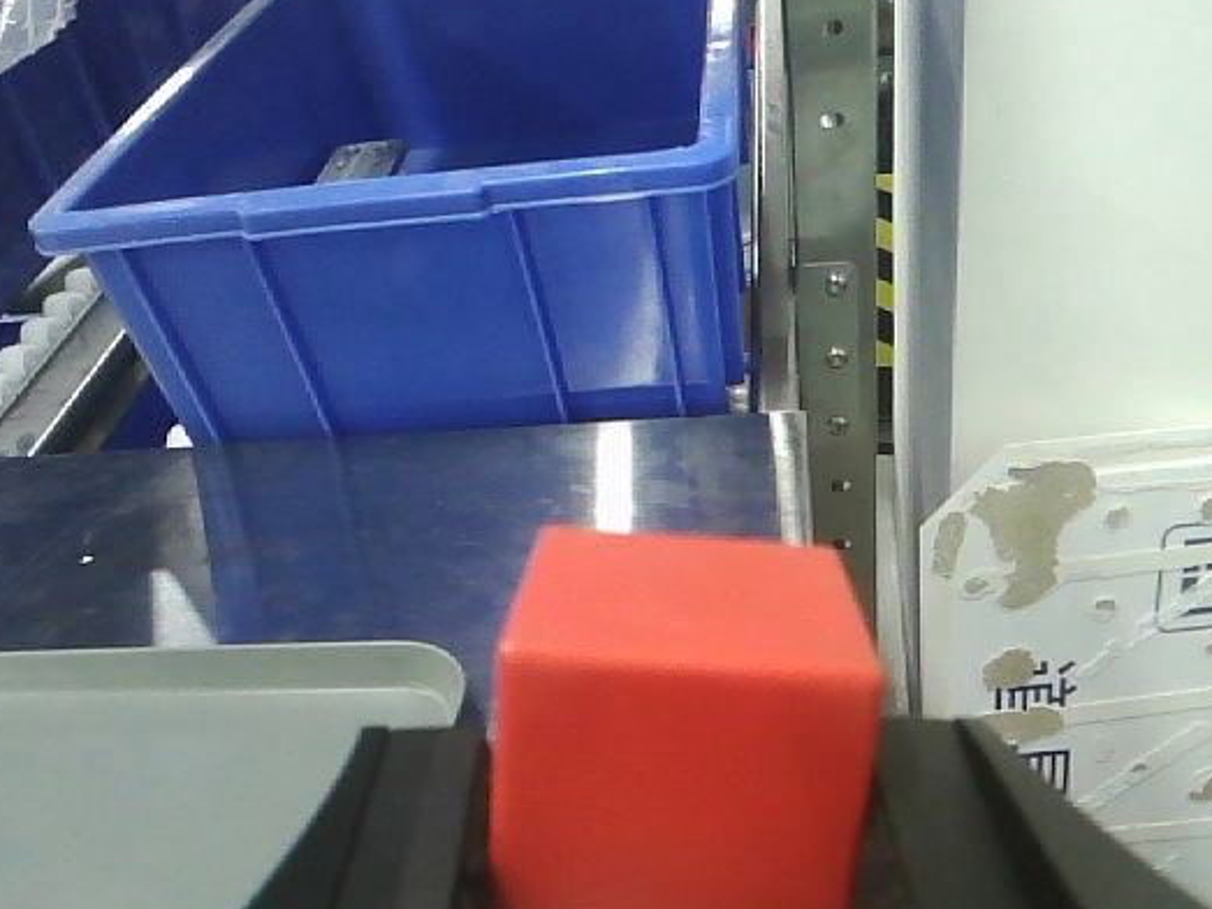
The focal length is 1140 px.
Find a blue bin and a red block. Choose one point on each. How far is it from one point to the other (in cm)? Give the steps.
Blue bin: at (543, 267), depth ~ 56.5 cm
Red block: at (687, 692), depth ~ 9.4 cm
Difference across the image ~ 14.1 cm
Depth difference = 56.5 - 9.4 = 47.1 cm
Total distance = sqrt(difference across the image**2 + depth difference**2) = sqrt(14.1**2 + 47.1**2) = 49.2 cm
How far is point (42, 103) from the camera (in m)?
0.885
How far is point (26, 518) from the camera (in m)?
0.586
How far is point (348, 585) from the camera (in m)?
0.508
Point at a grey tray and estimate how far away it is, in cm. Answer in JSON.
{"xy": [121, 794], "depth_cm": 40.6}
